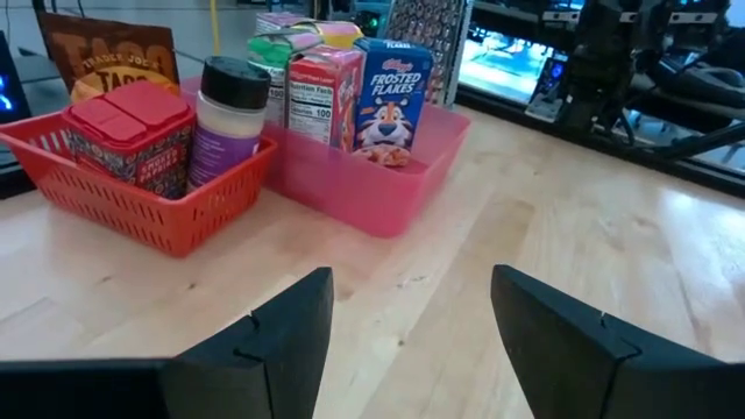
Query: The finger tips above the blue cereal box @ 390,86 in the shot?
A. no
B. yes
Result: A
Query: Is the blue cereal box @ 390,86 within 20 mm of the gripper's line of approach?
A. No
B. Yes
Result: A
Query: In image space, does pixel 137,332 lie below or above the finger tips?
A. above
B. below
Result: B
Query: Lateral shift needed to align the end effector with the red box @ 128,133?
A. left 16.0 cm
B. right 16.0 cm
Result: A
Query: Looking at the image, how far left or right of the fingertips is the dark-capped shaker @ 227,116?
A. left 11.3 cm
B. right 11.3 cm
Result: A
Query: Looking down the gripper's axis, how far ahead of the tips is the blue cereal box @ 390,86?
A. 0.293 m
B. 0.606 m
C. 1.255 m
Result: A
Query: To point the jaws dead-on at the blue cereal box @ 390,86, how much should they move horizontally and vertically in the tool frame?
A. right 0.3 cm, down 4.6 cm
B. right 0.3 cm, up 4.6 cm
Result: B
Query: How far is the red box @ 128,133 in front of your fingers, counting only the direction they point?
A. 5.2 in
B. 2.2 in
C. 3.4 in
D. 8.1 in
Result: A
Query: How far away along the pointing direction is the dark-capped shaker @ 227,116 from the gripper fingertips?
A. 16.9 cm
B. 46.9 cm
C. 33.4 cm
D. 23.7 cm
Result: A
